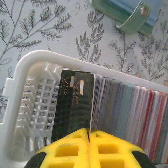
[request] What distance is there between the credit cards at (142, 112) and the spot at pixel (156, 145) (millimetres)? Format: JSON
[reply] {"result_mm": 46}
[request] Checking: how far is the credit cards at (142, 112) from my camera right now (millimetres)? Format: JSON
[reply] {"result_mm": 129}
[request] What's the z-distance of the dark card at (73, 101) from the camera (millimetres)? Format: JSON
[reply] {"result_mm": 106}
